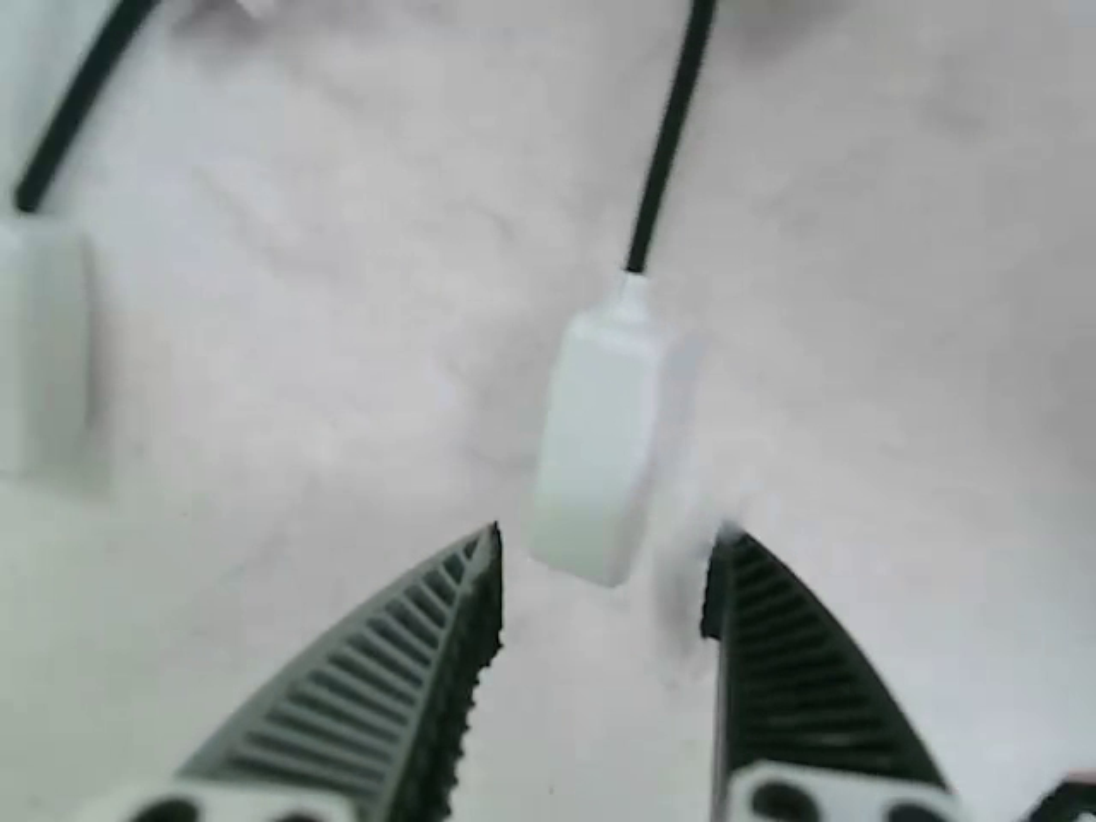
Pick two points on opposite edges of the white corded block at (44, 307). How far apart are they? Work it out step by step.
Actual span ≈ 4.7 cm
Endpoints: (44, 218), (44, 461)
Span in the image = 461 − 218 = 243 px
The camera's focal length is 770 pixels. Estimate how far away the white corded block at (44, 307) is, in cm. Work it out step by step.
Depth = focal length × actual span / span in the image = 770 × 4.7 / 243 = 14.9 cm
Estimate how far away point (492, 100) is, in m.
0.134
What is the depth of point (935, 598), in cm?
16.6
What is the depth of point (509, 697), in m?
0.184
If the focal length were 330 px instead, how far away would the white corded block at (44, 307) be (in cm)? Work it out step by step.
Depth = focal length × actual span / span in the image = 330 × 4.7 / 243 = 6.4 cm
